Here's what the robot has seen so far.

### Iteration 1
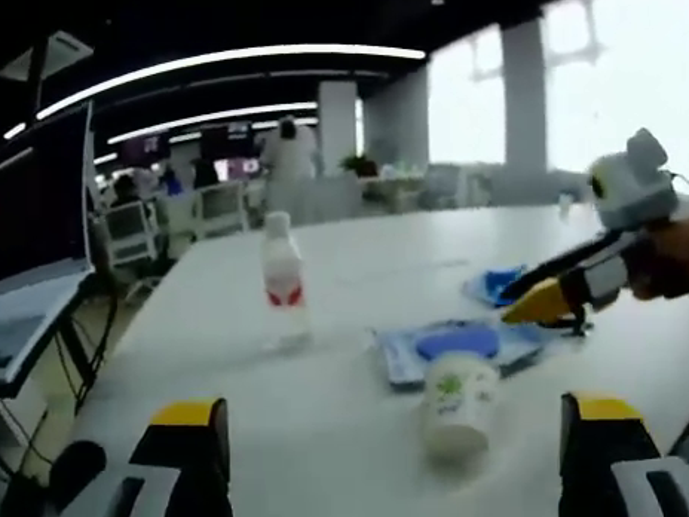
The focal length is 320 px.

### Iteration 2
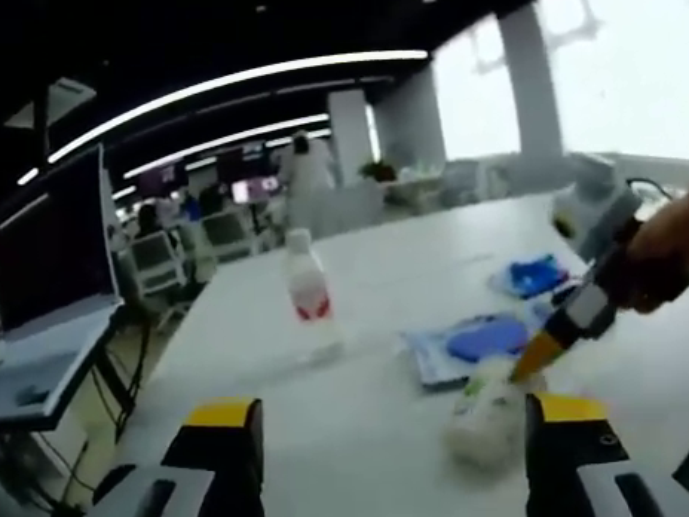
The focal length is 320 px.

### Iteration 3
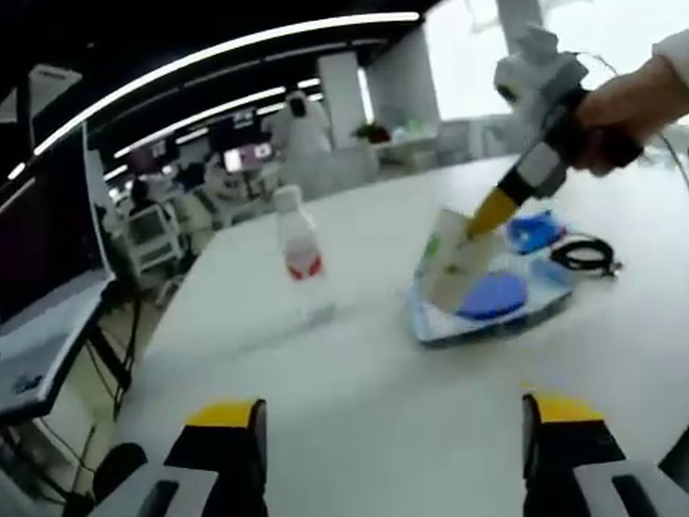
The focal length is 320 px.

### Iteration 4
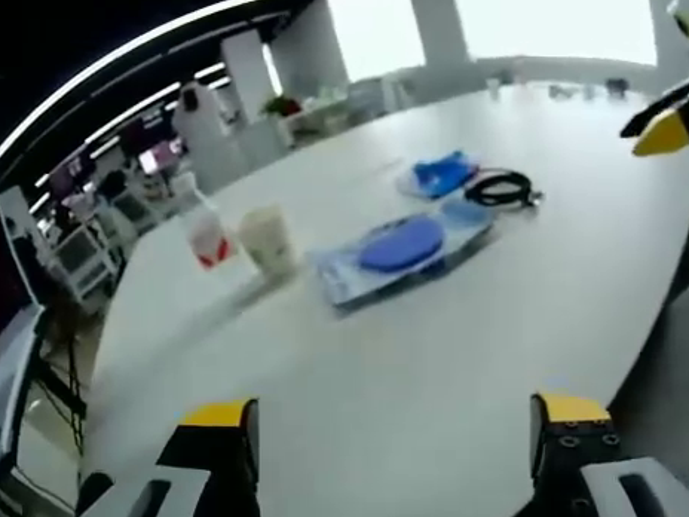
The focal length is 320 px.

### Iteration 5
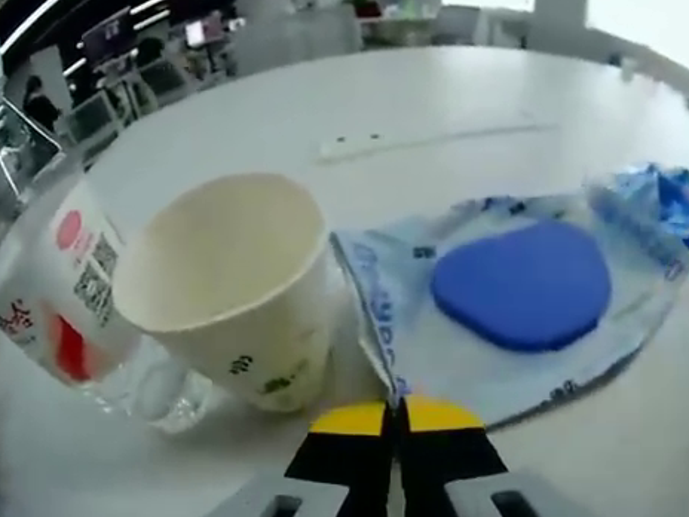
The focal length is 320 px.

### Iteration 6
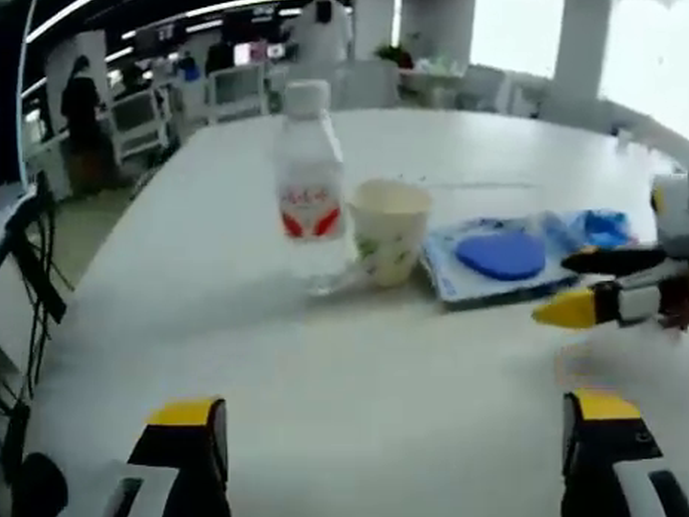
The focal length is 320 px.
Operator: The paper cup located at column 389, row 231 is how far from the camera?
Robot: Relative to the camera, the paper cup located at column 389, row 231 sits at a depth of 24.5 centimeters.
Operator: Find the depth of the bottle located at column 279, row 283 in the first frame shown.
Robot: The distance from the camera to the bottle located at column 279, row 283 in the first frame shown comes out to 38.6 centimeters.
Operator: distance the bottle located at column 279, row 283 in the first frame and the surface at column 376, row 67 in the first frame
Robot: The 3D distance between the bottle located at column 279, row 283 in the first frame and the surface at column 376, row 67 in the first frame comes to 569.7 centimeters.
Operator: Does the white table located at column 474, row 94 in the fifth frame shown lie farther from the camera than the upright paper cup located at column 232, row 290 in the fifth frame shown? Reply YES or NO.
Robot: YES.
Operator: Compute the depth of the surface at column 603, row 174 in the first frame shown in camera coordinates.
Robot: The surface at column 603, row 174 in the first frame shown appears at a camera distance of 18.3 centimeters.
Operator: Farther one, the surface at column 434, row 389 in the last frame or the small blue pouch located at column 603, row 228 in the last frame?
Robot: Of the two, the surface at column 434, row 389 in the last frame and the small blue pouch located at column 603, row 228 in the last frame, the farther is the small blue pouch located at column 603, row 228 in the last frame.
